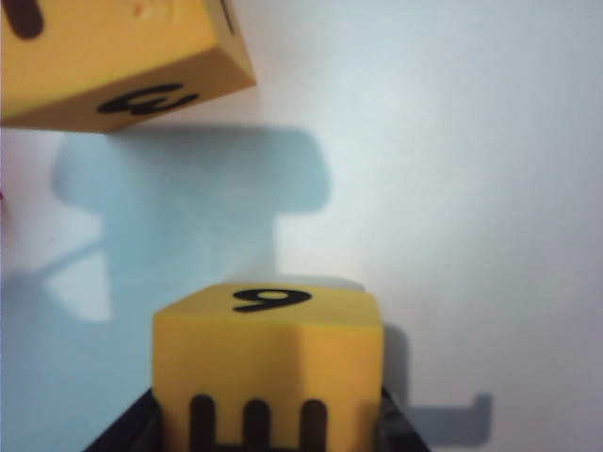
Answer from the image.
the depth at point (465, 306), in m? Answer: Roughly 0.135 meters from the viewpoint.
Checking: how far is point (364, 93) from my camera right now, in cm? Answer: Roughly 12.5 centimeters.
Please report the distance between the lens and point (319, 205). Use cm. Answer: Close to 13.1 centimeters.
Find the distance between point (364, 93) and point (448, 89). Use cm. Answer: Estimated: 2.4 centimeters.
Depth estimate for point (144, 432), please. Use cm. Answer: Point (144, 432) sits about 8.1 centimeters away.
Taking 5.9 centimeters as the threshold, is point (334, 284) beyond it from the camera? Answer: yes
